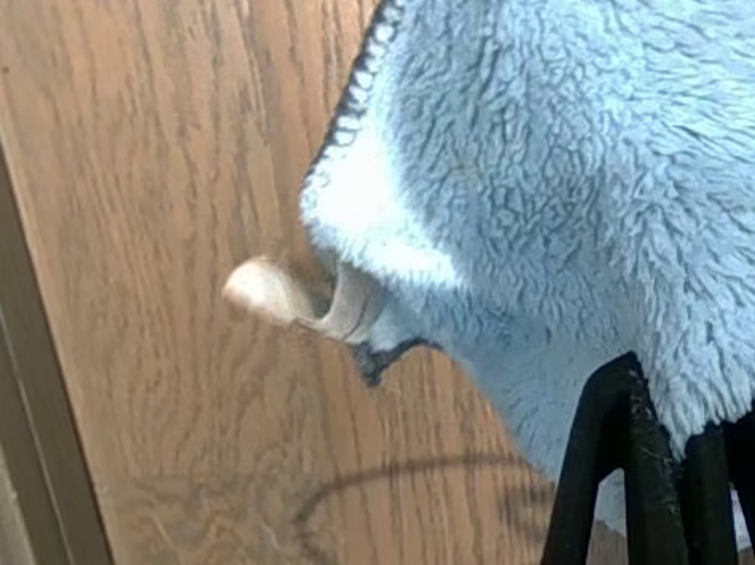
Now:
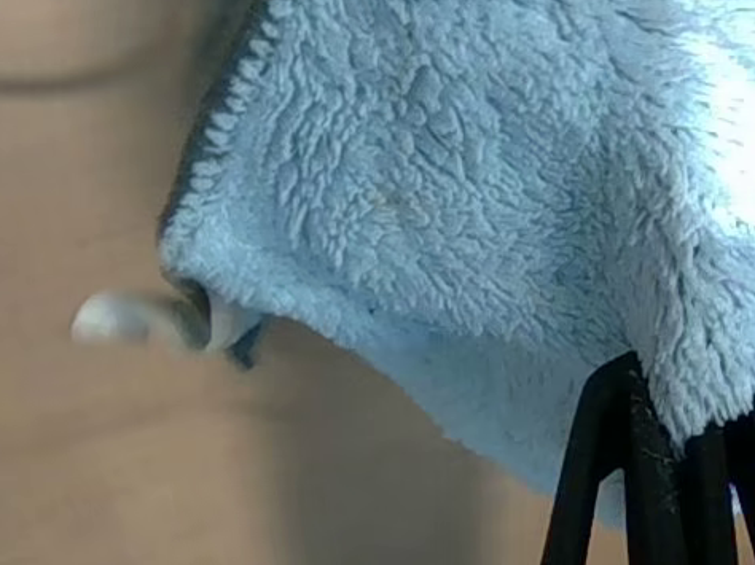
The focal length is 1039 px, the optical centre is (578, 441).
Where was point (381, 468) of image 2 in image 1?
hidden
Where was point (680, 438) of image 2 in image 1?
on the gripper
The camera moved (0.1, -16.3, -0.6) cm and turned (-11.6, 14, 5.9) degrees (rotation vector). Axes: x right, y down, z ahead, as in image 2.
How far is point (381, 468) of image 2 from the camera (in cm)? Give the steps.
In image 1: hidden, so can't triangulate
Depth ≈ 45.4 cm
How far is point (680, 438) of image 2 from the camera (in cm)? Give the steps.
In image 1: it moves with the camera, so can't triangulate
Depth ≈ 10.9 cm
